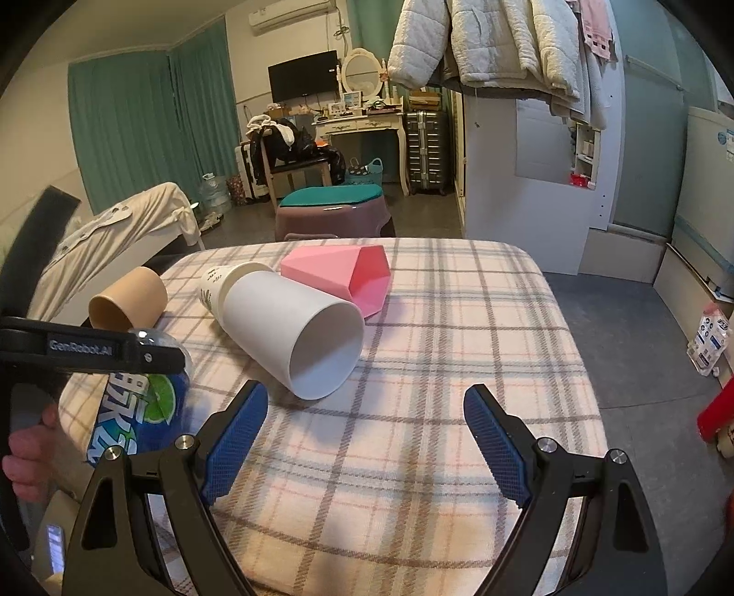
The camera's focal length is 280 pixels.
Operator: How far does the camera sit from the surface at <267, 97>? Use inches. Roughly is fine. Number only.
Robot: 87
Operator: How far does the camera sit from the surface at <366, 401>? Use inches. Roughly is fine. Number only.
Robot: 8
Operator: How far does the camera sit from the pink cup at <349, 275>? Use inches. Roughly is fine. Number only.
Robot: 9
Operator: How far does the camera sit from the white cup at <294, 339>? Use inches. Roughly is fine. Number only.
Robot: 6
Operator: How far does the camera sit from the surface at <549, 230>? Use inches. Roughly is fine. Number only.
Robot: 40
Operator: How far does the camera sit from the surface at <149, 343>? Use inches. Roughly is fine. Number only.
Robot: 6
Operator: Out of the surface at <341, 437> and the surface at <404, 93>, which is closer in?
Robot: surface at <341, 437>
